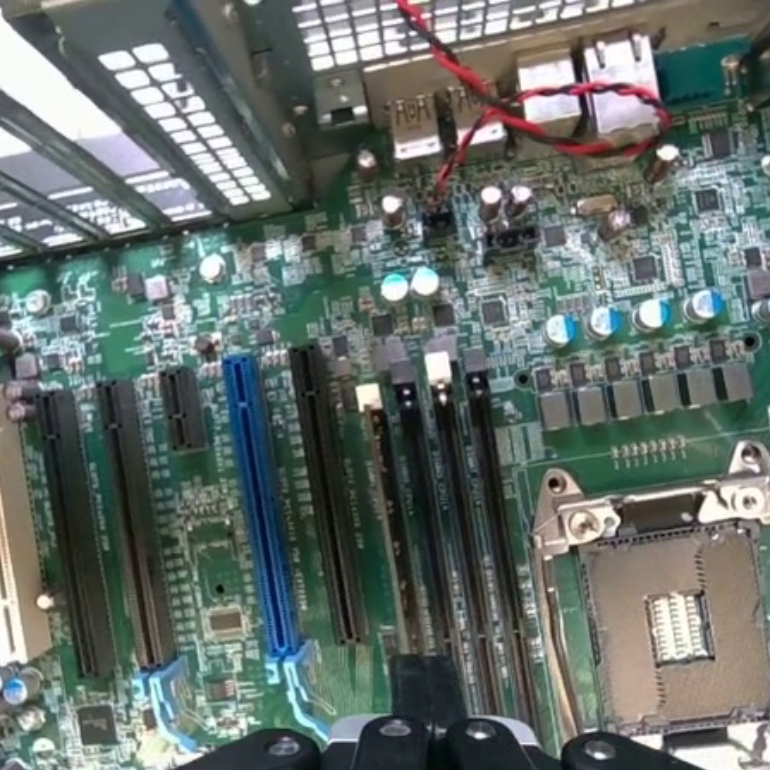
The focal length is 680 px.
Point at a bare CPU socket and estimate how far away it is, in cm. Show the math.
Pixel: (671, 600)
Edges: (666, 532), (694, 726)
Apparent size = √((694 - 666)² + (726 - 532)²) = 196 px
Physical size ≈ 5.8 cm
Distance = focal length · physical size / apparent size = 680 · 5.8 / 196 = 20.1 cm
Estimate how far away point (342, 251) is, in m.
0.210
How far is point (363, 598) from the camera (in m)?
0.208
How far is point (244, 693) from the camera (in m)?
0.212
